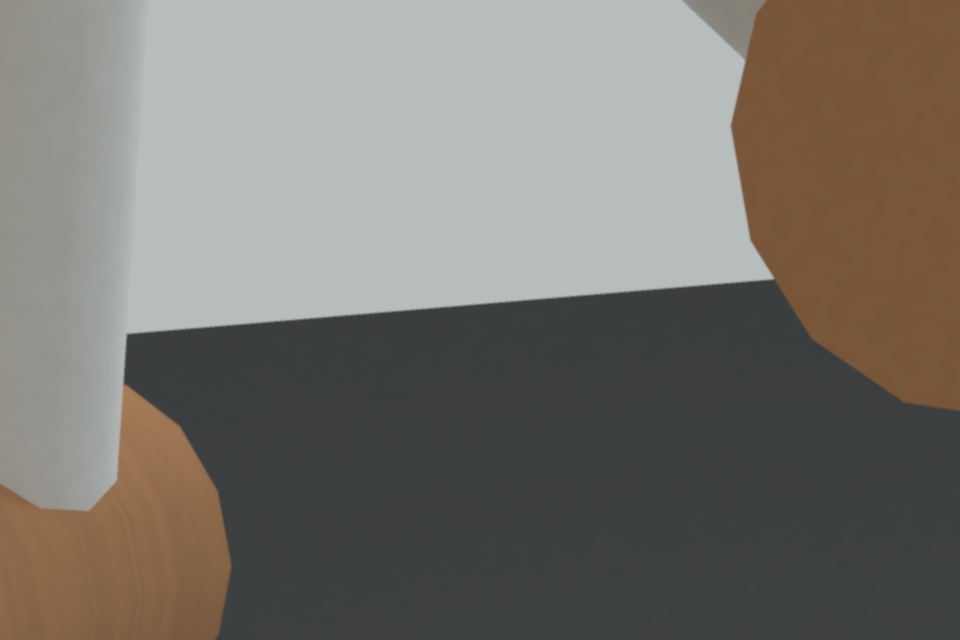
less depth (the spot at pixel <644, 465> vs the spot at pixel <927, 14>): the spot at pixel <927, 14>
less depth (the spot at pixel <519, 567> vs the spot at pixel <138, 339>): the spot at pixel <519, 567>
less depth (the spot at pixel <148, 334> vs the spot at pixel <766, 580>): the spot at pixel <766, 580>
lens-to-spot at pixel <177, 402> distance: 5.13 m
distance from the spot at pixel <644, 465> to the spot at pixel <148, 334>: 1.07 m
